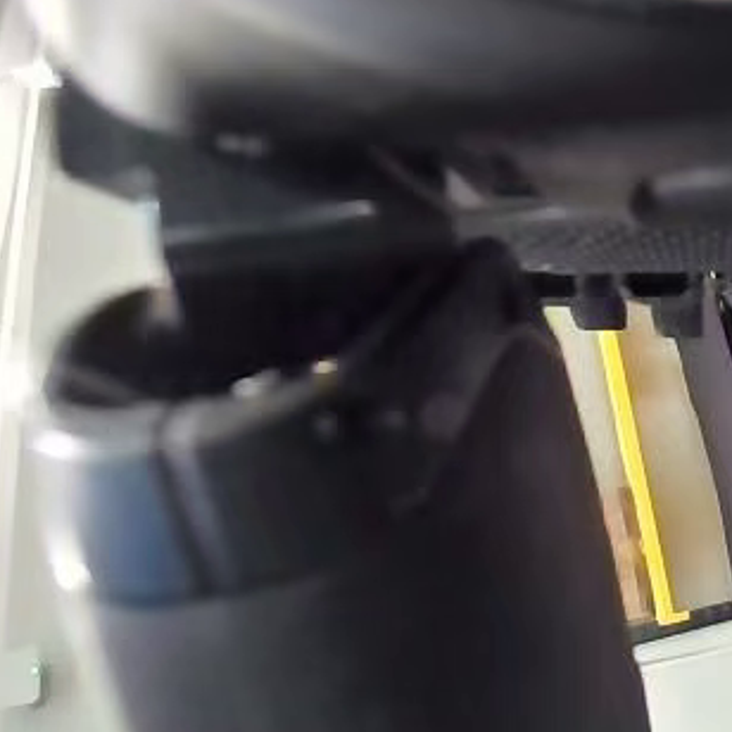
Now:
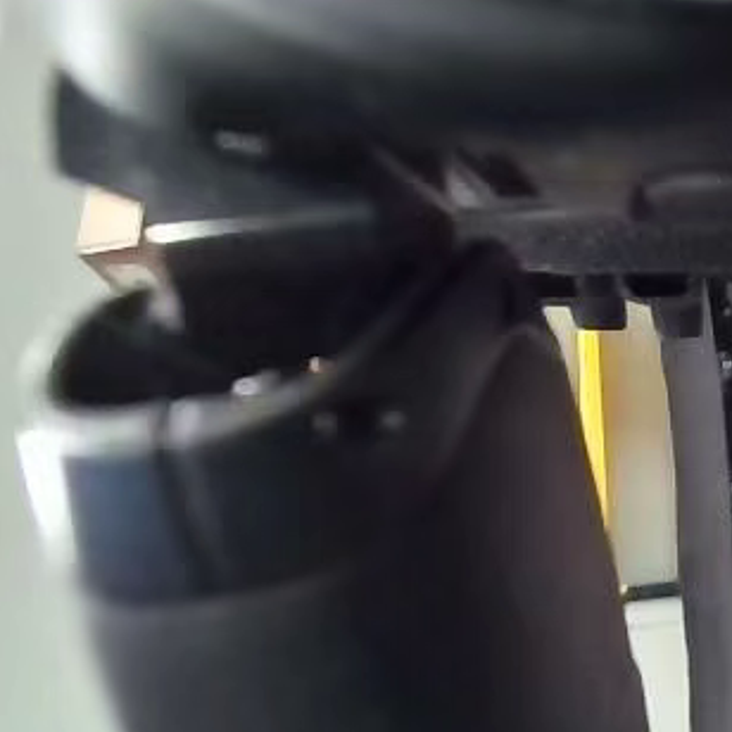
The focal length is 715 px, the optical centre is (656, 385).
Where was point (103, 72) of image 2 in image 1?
on the gripper
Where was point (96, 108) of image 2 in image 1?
on the gripper
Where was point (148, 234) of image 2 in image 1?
on the gripper
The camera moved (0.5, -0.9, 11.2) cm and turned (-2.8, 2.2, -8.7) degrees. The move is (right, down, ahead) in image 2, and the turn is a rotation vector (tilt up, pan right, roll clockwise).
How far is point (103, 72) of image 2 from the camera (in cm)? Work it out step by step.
In image 1: it moves with the camera, so can't triangulate
Depth by eye ≈ 4.9 cm
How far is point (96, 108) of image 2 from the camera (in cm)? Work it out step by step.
In image 1: it moves with the camera, so can't triangulate
Depth by eye ≈ 5.1 cm
